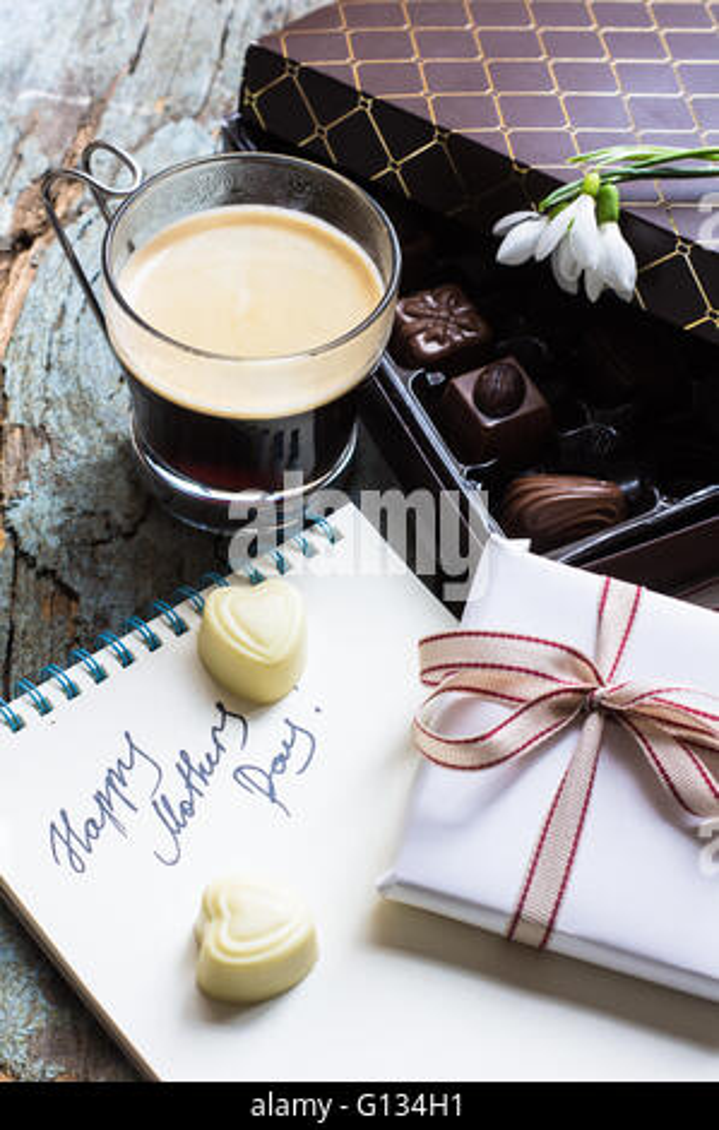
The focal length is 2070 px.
**Tell me how far into the scene the assorted chocolate at (441, 330) sits, measured from the camera.**
The assorted chocolate at (441, 330) sits about 20.6 inches away.

**Tell me how far into the scene the glass coffee cup at (222, 397) sits, measured from the camera.**
The glass coffee cup at (222, 397) sits about 18.8 inches away.

**Tell me how far into the scene the dark chocolate piece at (561, 508) sits, measured from the camera.**
The dark chocolate piece at (561, 508) sits about 19.6 inches away.

**Tell me how far into the scene the surface at (592, 664) sits, measured from the camera.**
The surface at (592, 664) sits about 18.2 inches away.

**Tell me how far into the scene the surface at (657, 912) sits, measured from the camera.**
The surface at (657, 912) sits about 17.5 inches away.

**Tell me how far into the scene the surface at (660, 258) sits, measured from the camera.**
The surface at (660, 258) sits about 19.8 inches away.

**Between the glass coffee cup at (222, 397) and the assorted chocolate at (441, 330), how far is it?**
Looks like 2.9 inches.

